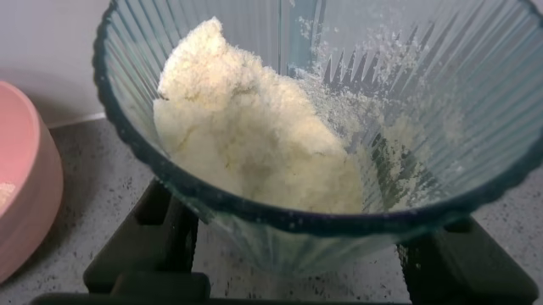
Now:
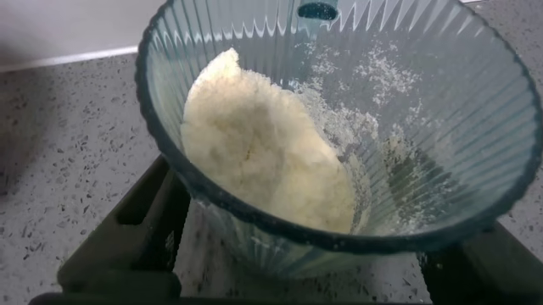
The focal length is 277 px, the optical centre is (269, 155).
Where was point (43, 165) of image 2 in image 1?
[100, 202]
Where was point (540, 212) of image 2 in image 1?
[486, 226]
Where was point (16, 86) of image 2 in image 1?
[72, 138]
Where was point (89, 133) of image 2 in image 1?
[132, 175]
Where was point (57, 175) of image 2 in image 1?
[111, 210]
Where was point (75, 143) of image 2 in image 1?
[123, 183]
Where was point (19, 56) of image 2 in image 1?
[74, 113]
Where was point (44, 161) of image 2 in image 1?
[100, 199]
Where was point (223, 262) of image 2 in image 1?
[243, 273]
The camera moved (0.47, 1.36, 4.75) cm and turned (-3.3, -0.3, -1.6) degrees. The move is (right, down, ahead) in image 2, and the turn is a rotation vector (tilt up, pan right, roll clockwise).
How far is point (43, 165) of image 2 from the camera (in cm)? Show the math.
In image 1: (100, 202)
Lens distortion: small
With the camera's turn undone = (100, 202) rotated by (3.3, 0.3, 1.6) degrees = (102, 181)
Shift in x = 102 − 43 = 59 px
Pixels from centre = 102 − 269 = -167 px
Depth = (focal length × move right − pixels from centre × move ahead) / shift = (277 × 0.47 − (-167) × 4.75) / 59 = (130.19 − (-793.25)) / 59 = 923.44 / 59 = 15.7 cm
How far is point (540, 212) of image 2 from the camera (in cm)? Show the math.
In image 1: (486, 226)
Lens distortion: small
With the camera's turn undone = (486, 226) rotated by (3.3, 0.3, 1.6) degrees = (484, 215)
Shift in x = 484 − 540 = -56 px
Pixels from centre = 484 − 269 = 215 px
Depth = (focal length × move right − pixels from centre × move ahead) / shift = (277 × 0.47 − 215 × 4.75) / (-56) = (130.19 − 1021.25) / (-56) = -891.06 / (-56) = 15.9 cm
